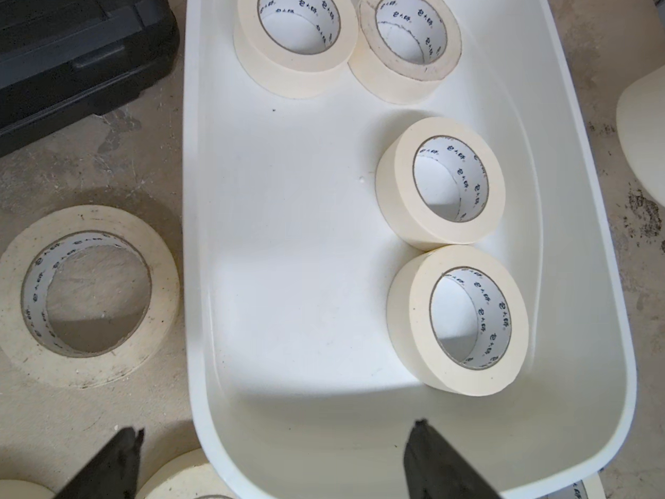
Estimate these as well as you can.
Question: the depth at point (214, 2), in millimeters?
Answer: 317 millimeters

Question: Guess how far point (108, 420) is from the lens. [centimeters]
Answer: 23.7 centimeters

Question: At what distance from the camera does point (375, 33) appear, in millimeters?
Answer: 352 millimeters

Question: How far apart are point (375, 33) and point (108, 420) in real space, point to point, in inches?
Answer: 15.3 inches

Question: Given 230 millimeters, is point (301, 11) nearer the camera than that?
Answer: no

